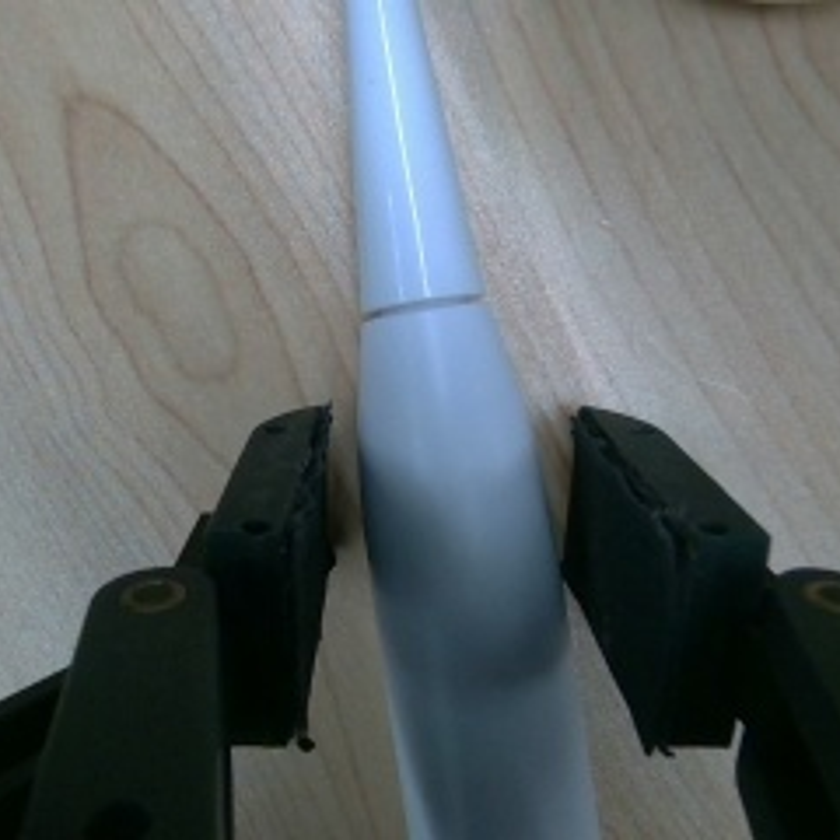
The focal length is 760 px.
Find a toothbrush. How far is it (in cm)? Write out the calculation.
Location: (467, 589)
Edges: (362, 435), (521, 411)
Size in pixels = √((521 - 362)² + (435 - 411)²) = 161 px
True size ≈ 1.8 cm
Distance from the camera = focal length × true size / size in pixels = 760 × 1.8 / 161 = 8.5 cm
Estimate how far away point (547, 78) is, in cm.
10.6
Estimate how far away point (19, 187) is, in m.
0.108
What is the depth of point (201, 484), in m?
0.110
